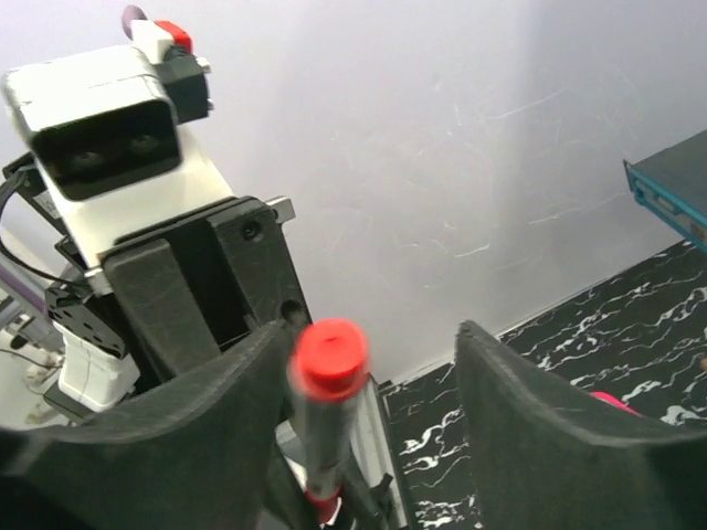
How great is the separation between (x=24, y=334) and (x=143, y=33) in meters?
0.815

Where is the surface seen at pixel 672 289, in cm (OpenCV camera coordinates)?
(48.4, 3.8, 69.9)

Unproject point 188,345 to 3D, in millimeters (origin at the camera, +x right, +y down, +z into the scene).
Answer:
(-56, 27, 165)

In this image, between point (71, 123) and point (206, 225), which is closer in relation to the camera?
point (71, 123)

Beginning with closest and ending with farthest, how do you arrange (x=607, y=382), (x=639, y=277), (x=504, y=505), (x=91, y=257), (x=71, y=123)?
1. (x=504, y=505)
2. (x=71, y=123)
3. (x=91, y=257)
4. (x=607, y=382)
5. (x=639, y=277)

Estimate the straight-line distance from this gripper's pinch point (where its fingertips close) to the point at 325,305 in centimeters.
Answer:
64.4

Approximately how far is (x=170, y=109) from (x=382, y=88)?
51.0 cm

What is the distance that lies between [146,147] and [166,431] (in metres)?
0.127

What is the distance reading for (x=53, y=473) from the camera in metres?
0.048

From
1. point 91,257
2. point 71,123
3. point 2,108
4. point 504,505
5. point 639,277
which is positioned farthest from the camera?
point 639,277

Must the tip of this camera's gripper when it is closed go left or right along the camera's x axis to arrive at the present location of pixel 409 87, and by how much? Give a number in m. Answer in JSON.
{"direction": "right", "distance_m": 0.075}

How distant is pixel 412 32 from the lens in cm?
59.5

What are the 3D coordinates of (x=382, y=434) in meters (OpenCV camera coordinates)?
(0.048, 0.273, 0.766)

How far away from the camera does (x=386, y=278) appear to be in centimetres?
77.8

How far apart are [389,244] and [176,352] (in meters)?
0.599

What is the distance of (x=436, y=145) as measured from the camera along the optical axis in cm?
67.4

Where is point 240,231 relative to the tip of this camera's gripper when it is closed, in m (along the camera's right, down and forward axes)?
(-0.040, -0.031, 0.026)

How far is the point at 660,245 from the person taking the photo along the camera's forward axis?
771 mm

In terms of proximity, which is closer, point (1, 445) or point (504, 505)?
point (1, 445)

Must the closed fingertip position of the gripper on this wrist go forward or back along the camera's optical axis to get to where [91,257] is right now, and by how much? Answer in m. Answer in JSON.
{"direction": "forward", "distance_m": 0.020}

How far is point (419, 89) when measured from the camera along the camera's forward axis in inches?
24.90

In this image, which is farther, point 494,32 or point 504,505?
point 494,32

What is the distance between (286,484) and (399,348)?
72.2 cm

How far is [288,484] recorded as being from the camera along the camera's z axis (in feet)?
0.488

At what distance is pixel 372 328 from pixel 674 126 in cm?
56.8

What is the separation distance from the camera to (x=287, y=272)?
18.0 centimetres

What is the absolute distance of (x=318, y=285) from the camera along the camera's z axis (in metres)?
0.769
